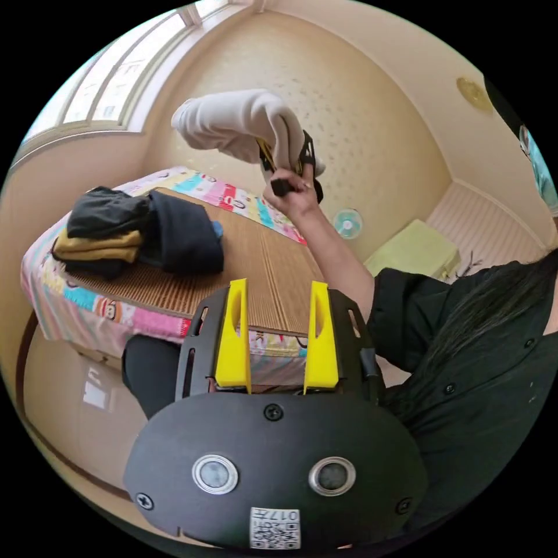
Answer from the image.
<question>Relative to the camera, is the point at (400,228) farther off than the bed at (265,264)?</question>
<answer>Yes.</answer>
